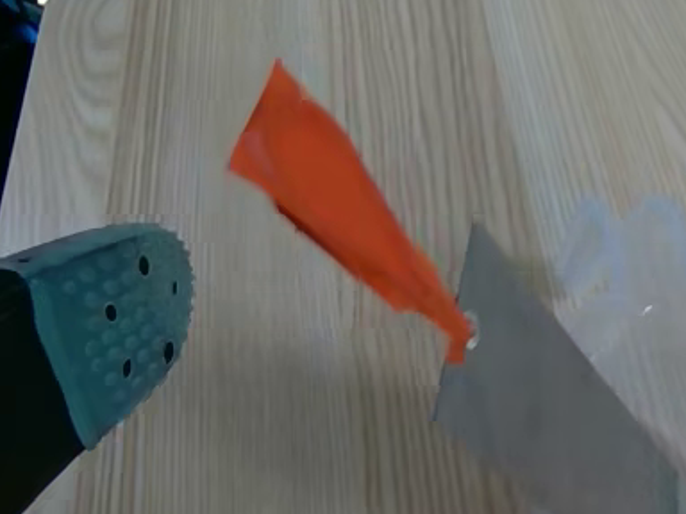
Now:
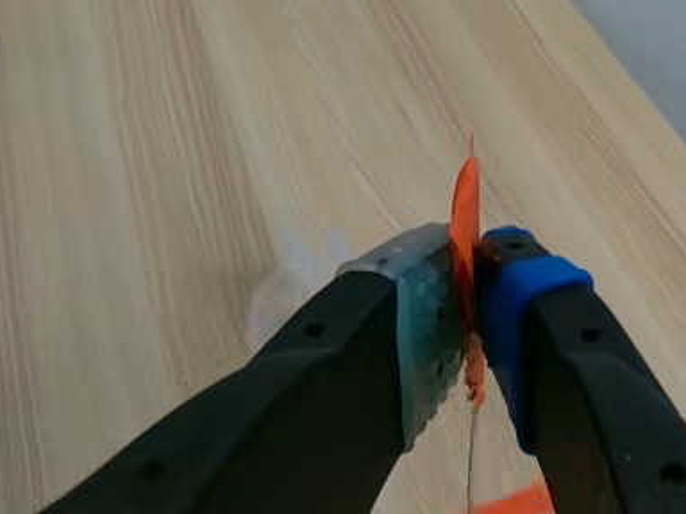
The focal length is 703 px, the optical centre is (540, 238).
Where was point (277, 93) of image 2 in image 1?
out of view
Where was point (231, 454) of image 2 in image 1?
on the gripper
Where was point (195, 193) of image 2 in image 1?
[422, 109]
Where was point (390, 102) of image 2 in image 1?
out of view
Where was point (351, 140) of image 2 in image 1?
[651, 57]
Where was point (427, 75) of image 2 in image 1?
out of view
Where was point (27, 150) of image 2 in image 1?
[201, 14]
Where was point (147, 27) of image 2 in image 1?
out of view
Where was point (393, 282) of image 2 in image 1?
on the gripper
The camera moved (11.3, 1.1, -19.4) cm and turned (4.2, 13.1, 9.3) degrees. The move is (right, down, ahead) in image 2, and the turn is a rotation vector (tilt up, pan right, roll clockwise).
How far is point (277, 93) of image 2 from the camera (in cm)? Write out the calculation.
In image 1: out of view, so can't triangulate
Depth ~ 58.1 cm
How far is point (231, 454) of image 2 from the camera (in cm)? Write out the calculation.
In image 1: it moves with the camera, so can't triangulate
Depth ~ 6.5 cm
